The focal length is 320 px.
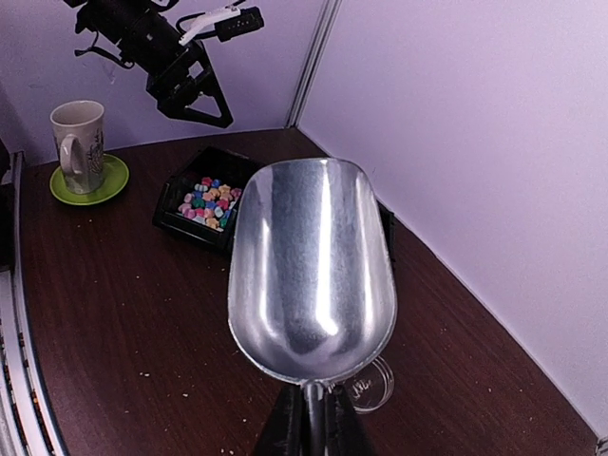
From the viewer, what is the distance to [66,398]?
0.820ft

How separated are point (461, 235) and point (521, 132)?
0.803 ft

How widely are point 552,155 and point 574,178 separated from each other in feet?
0.187

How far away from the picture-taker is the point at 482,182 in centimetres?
56.5

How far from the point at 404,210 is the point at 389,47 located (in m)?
0.380

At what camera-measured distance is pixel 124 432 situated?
0.254 metres

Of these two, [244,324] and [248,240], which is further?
[248,240]

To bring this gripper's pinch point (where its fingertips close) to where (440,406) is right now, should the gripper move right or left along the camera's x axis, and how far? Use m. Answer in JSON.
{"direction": "right", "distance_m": 0.189}

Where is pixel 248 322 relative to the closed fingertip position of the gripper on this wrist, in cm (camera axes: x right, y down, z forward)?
(-2.3, -2.0, 1.9)

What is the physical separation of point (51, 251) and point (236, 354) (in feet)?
1.028

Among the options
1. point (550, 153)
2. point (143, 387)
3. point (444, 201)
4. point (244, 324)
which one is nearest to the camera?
point (244, 324)

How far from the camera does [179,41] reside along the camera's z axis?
0.287m

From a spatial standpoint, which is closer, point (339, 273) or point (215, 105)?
point (339, 273)

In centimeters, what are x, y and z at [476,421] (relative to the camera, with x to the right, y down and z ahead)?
(25.5, 29.8, 38.2)

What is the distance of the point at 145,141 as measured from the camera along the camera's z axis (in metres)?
0.684

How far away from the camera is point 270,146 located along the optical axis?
0.759m

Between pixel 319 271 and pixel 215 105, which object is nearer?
pixel 319 271

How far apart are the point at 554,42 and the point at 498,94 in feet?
0.504

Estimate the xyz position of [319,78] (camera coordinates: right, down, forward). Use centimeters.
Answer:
(3.0, -40.2, 81.8)

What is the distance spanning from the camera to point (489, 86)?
0.502 meters

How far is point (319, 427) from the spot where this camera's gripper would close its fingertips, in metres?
0.018

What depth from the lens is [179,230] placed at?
44.5cm

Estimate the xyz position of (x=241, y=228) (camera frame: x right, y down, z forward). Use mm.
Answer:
(-28, 1, 135)

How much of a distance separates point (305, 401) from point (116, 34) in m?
0.353

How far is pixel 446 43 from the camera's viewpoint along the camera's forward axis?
0.538 meters

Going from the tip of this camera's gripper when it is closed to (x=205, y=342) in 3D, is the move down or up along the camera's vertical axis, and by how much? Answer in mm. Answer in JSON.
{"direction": "down", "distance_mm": 90}

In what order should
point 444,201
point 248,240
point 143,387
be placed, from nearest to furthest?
1. point 248,240
2. point 143,387
3. point 444,201
